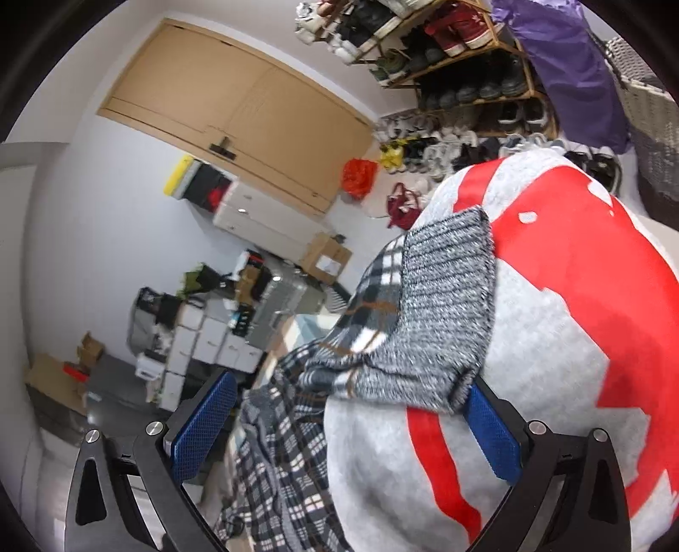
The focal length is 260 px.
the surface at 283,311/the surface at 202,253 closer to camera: The surface at 283,311.
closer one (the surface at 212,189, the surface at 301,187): The surface at 212,189.
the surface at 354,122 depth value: 1.62 m.
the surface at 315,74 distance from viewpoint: 1.34 m.
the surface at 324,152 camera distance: 1.67 m.
